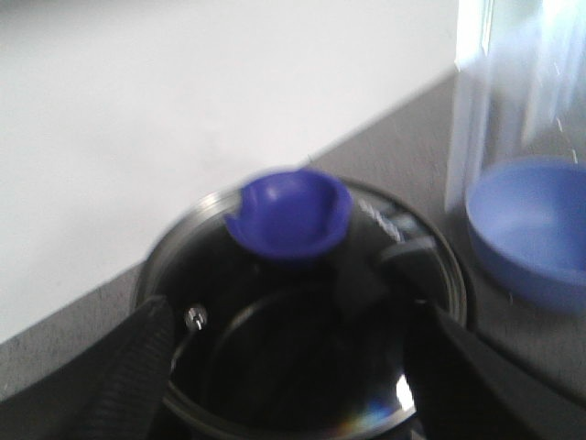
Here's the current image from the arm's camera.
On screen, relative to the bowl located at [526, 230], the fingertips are lower.
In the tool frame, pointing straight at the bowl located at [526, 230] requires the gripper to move down.
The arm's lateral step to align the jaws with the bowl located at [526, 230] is 8.8 inches right.
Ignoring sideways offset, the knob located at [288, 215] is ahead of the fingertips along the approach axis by 4.1 inches.
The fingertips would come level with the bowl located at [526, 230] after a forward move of 11.5 inches.
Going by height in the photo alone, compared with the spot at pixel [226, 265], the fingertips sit lower.
